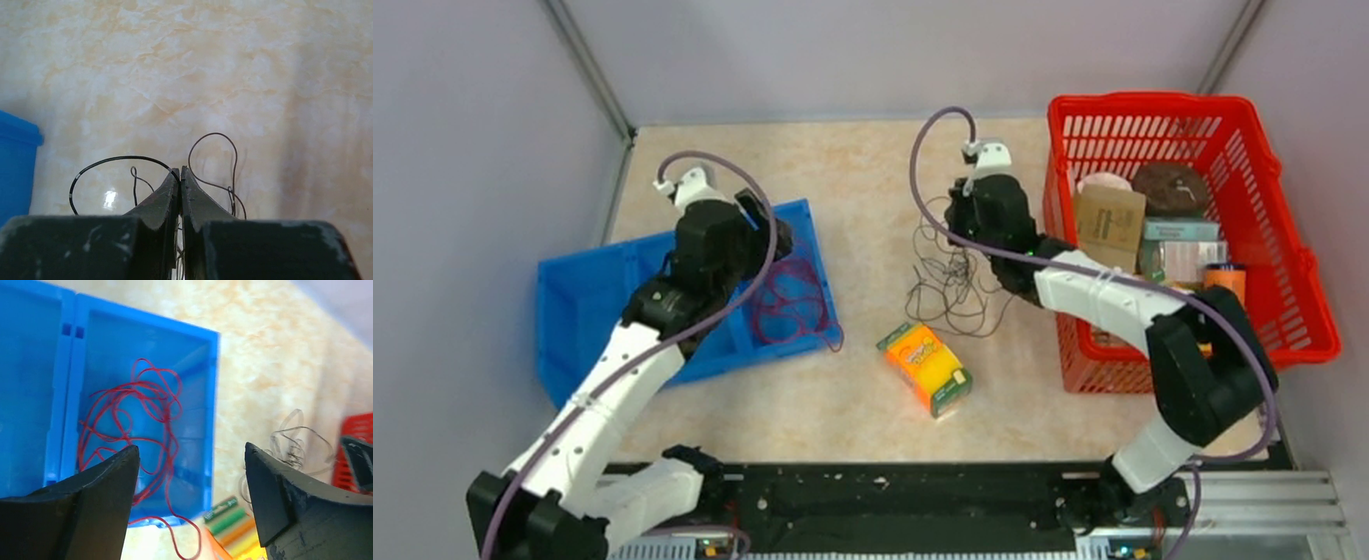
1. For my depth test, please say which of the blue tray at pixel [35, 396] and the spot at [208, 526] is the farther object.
the spot at [208, 526]
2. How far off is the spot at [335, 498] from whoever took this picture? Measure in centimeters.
6.1 cm
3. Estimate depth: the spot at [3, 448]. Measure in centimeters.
26.0 cm
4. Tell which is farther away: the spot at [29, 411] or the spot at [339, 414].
the spot at [339, 414]
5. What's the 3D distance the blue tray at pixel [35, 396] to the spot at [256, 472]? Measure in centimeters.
27.8 cm
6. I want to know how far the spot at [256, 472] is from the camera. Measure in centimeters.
12.0 cm
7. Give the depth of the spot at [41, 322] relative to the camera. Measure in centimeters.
22.3 cm
